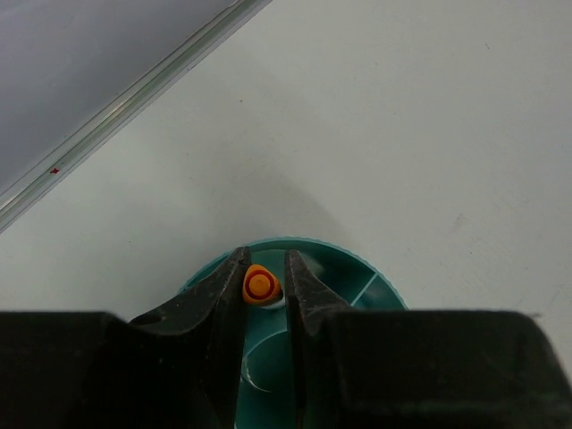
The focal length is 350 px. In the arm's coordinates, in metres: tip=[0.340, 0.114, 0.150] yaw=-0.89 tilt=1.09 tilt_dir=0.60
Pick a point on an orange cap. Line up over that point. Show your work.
Orange cap: at (261, 285)
Spot straight below the gripper: (247, 271)
Offset right in the picture: about -0.004 m
Offset up in the picture: about -0.012 m
Picture right, in the arm's axes = (cos(yaw), sin(yaw)) = (cos(-0.89), sin(-0.89)) = (0.629, -0.777)
Picture up, in the arm's axes = (-sin(yaw), cos(yaw)) = (0.777, 0.629)
Move = offset right * picture right + offset up * picture up = -0.004 * (0.629, -0.777) + (-0.012) * (0.777, 0.629) = (-0.012, -0.004) m
Goal = tip + move = (0.340, 0.114) + (-0.012, -0.004) = (0.328, 0.110) m
Distance to move = sqrt((-0.012)^2 + (-0.004)^2) = 0.013 m
Lined up to begin with (within 0.02 m)? 0.013 < 0.02, so yes
